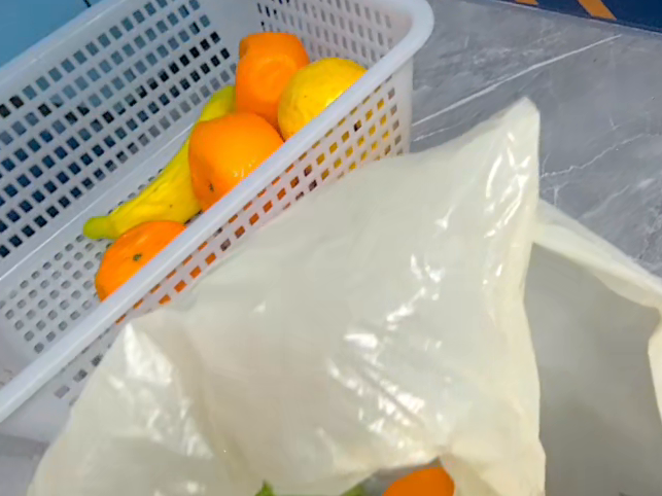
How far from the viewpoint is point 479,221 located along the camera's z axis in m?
0.151

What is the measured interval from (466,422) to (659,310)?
0.207 feet

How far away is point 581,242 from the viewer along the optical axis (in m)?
0.168

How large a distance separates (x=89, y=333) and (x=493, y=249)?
257 millimetres

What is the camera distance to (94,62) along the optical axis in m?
0.577

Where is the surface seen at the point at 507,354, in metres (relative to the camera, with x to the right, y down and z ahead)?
(0.039, 0.022, 0.146)

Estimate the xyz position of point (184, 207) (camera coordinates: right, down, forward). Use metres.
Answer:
(-0.096, -0.026, 0.535)

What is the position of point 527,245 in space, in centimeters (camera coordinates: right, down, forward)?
(4.6, -0.1, 15.5)

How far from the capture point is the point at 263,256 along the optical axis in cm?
15.7

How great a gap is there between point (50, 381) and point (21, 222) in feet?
0.770

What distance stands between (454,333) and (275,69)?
1.312ft

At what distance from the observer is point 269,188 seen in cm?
40.6

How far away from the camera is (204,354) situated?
15.3 cm

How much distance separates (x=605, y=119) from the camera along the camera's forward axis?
472 mm

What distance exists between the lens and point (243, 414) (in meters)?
0.152

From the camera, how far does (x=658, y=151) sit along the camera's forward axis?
0.437 metres
